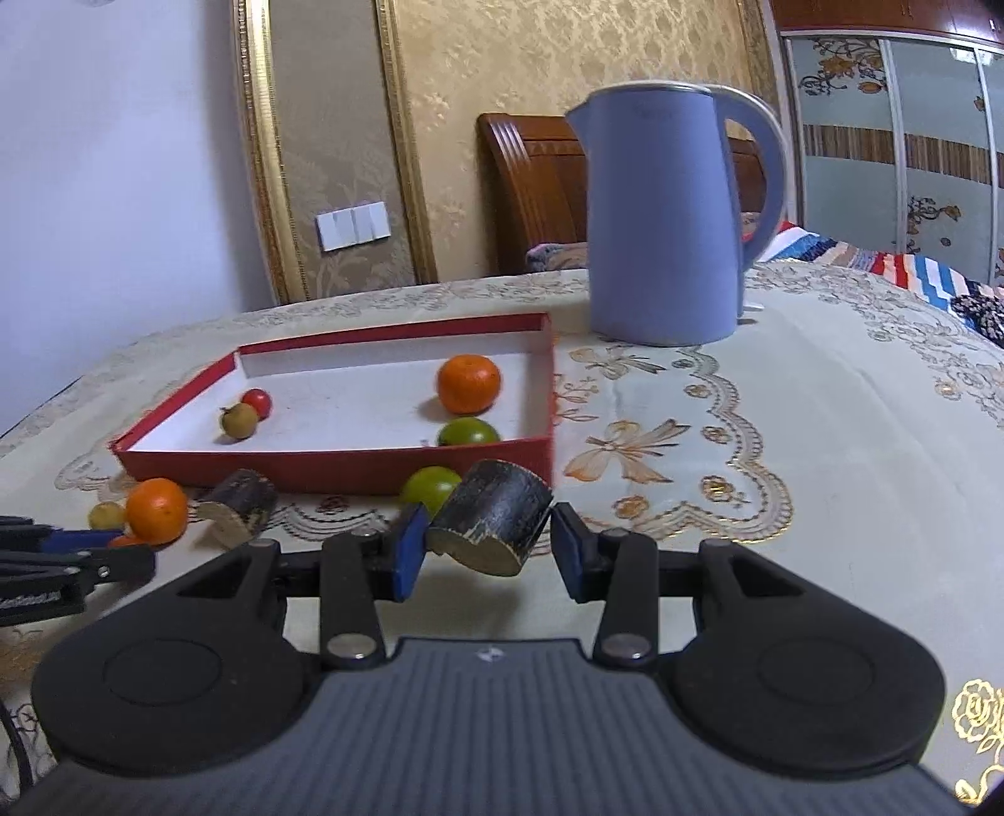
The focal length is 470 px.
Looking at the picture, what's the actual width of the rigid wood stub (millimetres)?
29 millimetres
